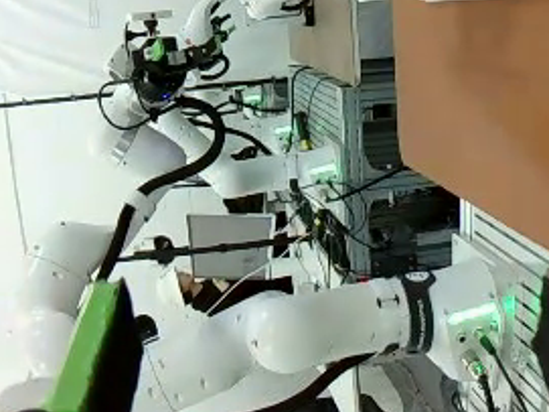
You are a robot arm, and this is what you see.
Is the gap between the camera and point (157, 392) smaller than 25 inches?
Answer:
No.
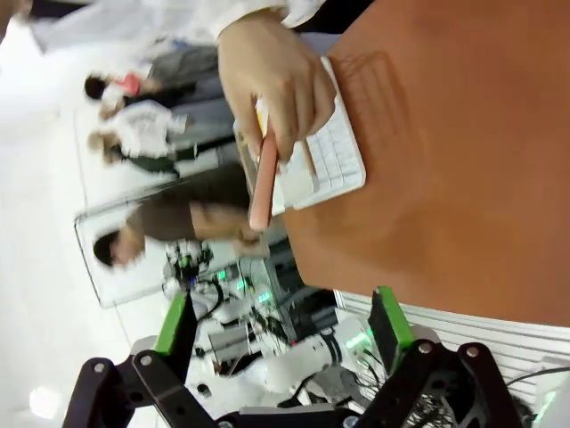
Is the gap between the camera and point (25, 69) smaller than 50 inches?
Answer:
No.
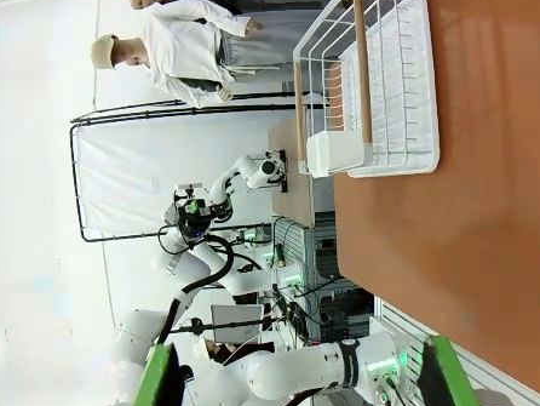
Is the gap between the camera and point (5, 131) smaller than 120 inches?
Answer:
No.
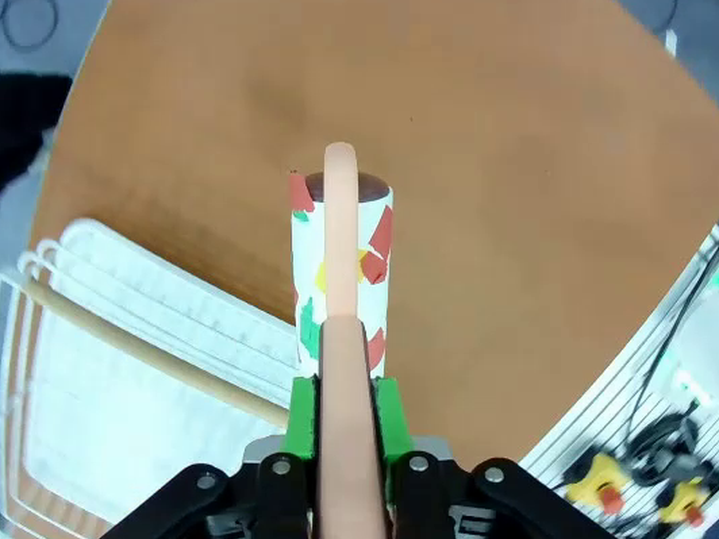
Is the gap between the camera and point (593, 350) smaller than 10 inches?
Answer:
No.
